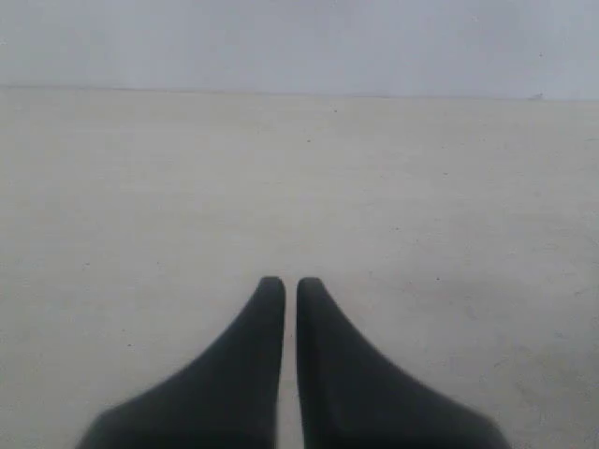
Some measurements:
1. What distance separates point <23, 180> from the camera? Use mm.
450 mm.
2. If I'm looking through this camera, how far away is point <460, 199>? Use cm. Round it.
45 cm.
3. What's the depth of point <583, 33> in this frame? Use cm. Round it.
60 cm.
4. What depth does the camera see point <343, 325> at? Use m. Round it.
0.09 m.
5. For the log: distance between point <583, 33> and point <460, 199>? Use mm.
335 mm.
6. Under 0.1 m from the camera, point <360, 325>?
No.
